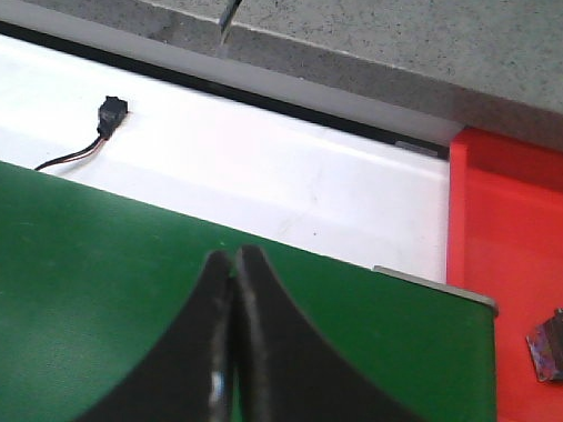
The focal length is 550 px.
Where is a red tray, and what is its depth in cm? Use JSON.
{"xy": [518, 244], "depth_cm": 45.1}
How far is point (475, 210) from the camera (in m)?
0.47
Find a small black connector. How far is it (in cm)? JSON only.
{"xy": [113, 111], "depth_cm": 48.8}
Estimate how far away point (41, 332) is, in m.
0.30
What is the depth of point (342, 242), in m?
0.43
